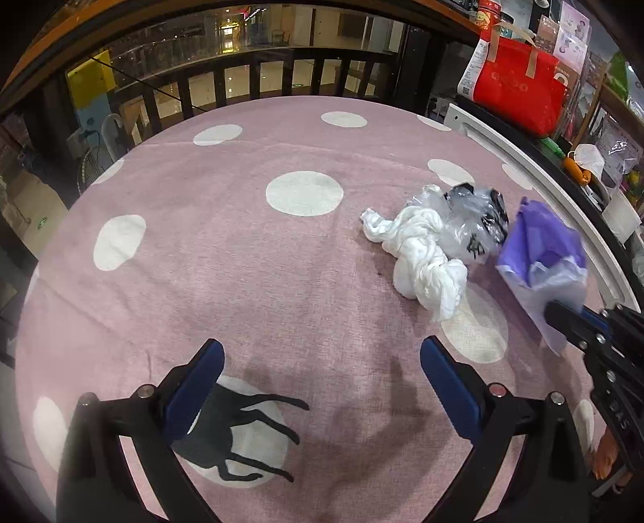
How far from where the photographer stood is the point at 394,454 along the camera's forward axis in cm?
10.8

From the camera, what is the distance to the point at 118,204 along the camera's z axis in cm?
19.9

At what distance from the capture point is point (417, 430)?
11.6cm

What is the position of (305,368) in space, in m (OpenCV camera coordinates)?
(-0.010, 0.057, 0.134)

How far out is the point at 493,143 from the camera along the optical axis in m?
0.47

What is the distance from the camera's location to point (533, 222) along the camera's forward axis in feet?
0.43

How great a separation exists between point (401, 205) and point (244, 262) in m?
0.15

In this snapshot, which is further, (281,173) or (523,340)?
(281,173)

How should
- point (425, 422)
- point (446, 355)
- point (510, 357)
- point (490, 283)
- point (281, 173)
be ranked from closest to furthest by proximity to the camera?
point (446, 355), point (425, 422), point (510, 357), point (490, 283), point (281, 173)

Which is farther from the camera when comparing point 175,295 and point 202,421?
point 175,295

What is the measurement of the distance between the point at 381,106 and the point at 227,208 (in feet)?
1.24

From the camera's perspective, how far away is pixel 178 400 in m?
0.07

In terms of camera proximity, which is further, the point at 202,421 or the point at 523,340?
the point at 523,340

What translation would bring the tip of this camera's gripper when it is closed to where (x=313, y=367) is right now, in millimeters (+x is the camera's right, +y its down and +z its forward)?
(-5, 22, 5)

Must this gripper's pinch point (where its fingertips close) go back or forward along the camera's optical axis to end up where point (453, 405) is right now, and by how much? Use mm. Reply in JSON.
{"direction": "back", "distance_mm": 57}

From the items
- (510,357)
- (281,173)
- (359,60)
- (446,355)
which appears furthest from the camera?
(359,60)

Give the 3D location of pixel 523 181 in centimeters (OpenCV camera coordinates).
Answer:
(35.5, -15.8, 31.1)

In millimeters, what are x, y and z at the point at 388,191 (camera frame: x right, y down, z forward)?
(65, -78, 231)

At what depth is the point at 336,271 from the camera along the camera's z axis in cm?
17.4

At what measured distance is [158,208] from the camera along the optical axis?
0.20 metres

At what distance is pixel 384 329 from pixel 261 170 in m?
0.19

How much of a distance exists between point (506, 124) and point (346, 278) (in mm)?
656

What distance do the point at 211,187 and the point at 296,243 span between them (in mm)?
114

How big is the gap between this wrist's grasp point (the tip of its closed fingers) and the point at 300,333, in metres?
0.02

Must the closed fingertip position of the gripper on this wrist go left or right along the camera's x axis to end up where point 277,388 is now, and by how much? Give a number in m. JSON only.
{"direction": "left", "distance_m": 0.026}

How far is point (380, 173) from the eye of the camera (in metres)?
0.25
